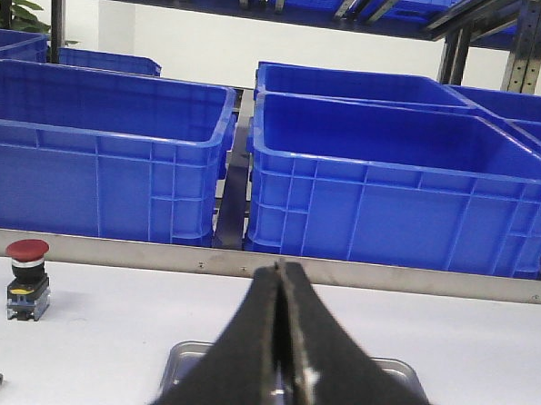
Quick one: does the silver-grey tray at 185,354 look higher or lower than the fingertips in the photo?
Lower.
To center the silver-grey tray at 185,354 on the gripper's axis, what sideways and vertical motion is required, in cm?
8.7 cm to the left, 24.1 cm down.
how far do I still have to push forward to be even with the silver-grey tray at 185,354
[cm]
Roughly 24.7 cm.
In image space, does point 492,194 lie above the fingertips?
Yes.
